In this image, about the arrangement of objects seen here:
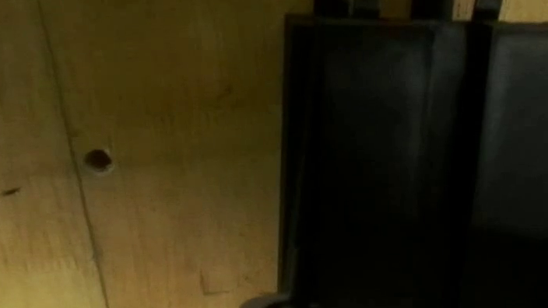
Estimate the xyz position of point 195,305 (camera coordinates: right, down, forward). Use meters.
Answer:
(-0.033, 0.064, 0.242)

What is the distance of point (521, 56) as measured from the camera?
0.397ft

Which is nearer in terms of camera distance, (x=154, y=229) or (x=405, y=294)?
(x=405, y=294)

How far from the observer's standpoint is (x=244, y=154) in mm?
221

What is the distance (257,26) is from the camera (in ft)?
0.675

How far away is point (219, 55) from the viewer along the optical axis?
20.9cm

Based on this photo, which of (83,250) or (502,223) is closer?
(502,223)

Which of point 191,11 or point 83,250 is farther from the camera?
point 83,250

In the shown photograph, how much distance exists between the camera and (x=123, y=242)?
230 millimetres

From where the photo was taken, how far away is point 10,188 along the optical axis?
22.0 cm

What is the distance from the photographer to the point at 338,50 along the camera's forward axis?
124mm

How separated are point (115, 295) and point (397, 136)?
15.5 cm

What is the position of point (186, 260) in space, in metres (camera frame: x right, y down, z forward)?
(-0.035, 0.043, 0.234)

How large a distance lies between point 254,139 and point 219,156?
15 mm

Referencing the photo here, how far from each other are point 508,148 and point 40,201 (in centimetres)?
17.2

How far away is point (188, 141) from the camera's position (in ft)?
0.717

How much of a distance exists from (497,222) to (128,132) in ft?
0.452

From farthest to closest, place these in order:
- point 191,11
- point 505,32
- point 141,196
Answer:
point 141,196 > point 191,11 > point 505,32

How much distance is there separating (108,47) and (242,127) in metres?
0.053

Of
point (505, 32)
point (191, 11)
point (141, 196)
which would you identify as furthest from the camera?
point (141, 196)

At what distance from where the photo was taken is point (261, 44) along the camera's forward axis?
0.683 ft

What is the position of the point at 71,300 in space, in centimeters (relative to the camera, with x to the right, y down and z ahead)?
(-8.2, 6.0, 23.7)

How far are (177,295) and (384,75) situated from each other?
0.497ft
